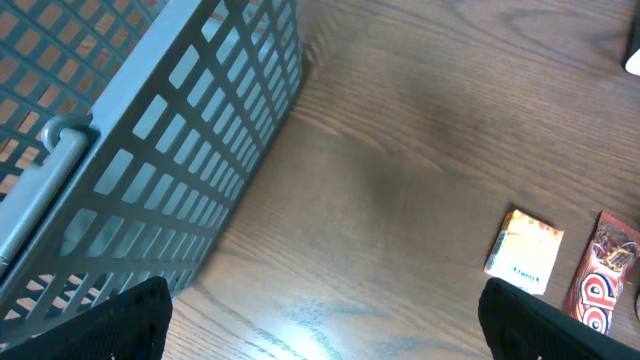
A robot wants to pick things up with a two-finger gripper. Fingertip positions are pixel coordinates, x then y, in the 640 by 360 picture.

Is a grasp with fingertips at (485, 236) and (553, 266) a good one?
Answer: Yes

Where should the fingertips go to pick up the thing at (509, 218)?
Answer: [[482, 238], [556, 261]]

